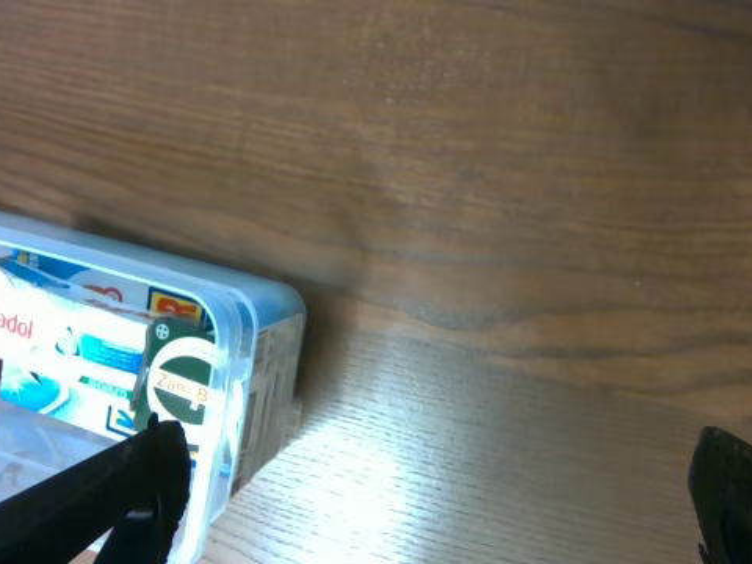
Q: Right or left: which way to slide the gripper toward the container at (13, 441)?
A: left
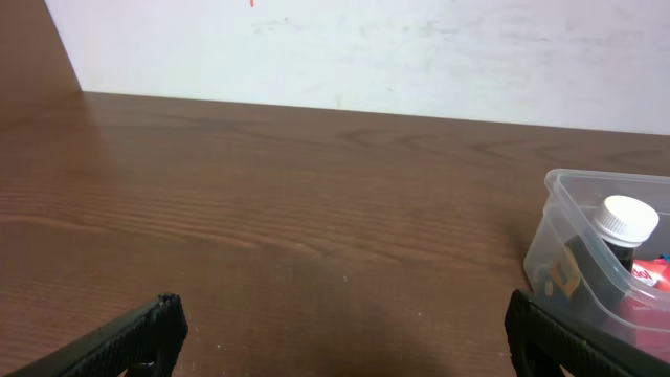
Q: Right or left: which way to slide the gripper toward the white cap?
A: right
